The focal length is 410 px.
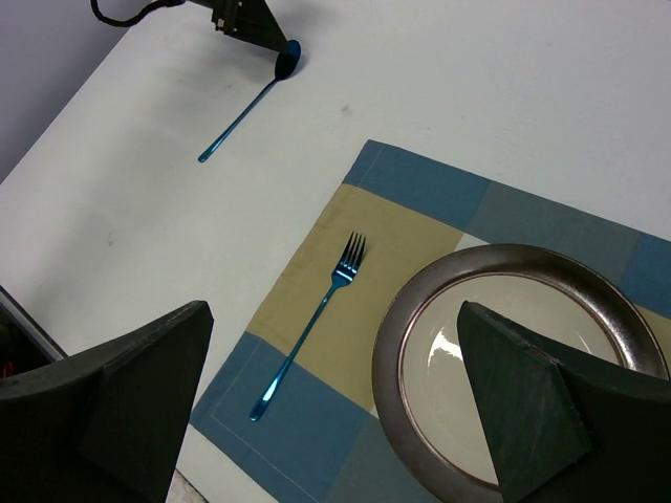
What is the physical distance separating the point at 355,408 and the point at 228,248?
9.17 inches

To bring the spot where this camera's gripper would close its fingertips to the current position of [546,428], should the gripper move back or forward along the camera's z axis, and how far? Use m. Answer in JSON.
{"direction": "back", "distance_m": 0.064}

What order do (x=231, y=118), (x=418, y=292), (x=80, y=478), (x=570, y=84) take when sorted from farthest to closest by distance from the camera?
(x=231, y=118)
(x=570, y=84)
(x=418, y=292)
(x=80, y=478)

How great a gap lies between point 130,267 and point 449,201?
1.295ft

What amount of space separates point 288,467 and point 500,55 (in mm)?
499

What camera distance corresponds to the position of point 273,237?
0.475 meters

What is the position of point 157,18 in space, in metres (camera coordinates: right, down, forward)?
(-0.300, -0.400, 0.705)

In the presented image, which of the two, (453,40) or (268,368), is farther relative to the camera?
(453,40)

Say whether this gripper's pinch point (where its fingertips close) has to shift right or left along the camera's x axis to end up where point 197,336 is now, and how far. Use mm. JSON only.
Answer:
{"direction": "left", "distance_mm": 44}

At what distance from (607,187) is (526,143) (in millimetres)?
88

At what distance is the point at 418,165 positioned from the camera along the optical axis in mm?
451

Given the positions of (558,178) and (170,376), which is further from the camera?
(558,178)

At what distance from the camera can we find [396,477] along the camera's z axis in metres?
0.348

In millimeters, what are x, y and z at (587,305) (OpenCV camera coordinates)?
(212, 46, 339)

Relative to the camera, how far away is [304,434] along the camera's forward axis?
1.257 feet

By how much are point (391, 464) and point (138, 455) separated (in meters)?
0.307

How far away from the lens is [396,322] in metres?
0.374

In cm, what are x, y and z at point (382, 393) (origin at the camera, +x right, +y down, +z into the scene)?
(4.3, 12.4, 35.6)

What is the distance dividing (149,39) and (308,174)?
43.3cm

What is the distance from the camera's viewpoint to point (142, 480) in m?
0.097

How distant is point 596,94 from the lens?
426 millimetres

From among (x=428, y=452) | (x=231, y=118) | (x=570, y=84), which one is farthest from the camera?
(x=231, y=118)

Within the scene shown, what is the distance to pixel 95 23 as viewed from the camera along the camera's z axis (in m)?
0.705

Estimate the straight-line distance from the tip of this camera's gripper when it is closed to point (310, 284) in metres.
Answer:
0.289

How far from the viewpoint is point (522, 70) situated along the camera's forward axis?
462mm

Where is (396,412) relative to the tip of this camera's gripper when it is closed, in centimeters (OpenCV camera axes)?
(5.5, 11.7, 20.0)

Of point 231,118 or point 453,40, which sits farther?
point 231,118
